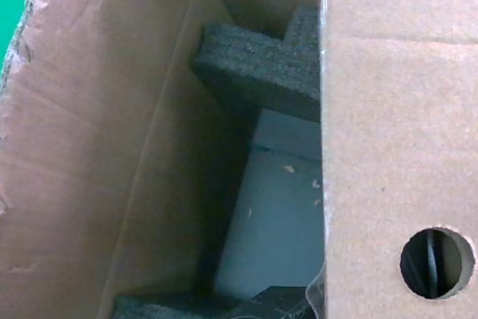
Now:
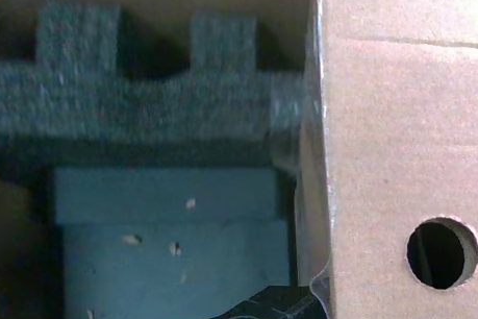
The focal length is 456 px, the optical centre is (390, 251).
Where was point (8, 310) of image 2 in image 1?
[202, 195]
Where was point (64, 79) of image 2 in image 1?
[293, 54]
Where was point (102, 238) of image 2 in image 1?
[271, 166]
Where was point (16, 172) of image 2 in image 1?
[236, 106]
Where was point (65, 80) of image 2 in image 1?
[293, 54]
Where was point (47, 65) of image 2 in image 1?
[286, 42]
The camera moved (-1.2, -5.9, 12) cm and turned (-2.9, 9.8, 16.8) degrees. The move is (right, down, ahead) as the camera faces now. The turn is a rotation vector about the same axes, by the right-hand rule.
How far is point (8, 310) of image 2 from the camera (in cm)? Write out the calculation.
Match in image 1: (202, 195)
Lens distortion: too large to triangulate
Depth by eye: about 36.2 cm
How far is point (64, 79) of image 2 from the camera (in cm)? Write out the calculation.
Match in image 1: (293, 54)
Lens distortion: too large to triangulate
Depth by eye: about 29.8 cm
